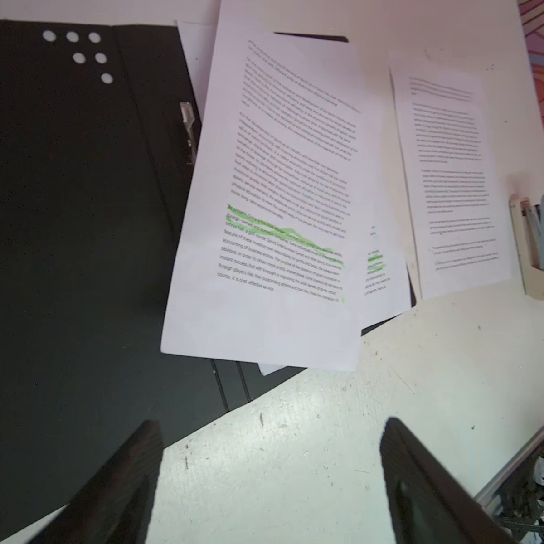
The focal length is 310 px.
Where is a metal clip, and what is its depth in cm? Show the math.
Position in the image: (187, 108)
Opposite edges: (186, 102), (194, 163)
Span in pixels = sqrt((194 - 186)^2 + (163 - 102)^2) = 62 px
True span: about 5.0 cm
Depth = focal length * true span / span in pixels = 310 * 5.0 / 62 = 25.0 cm
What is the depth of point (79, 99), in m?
0.23
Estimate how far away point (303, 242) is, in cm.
30.6
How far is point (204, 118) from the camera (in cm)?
26.9
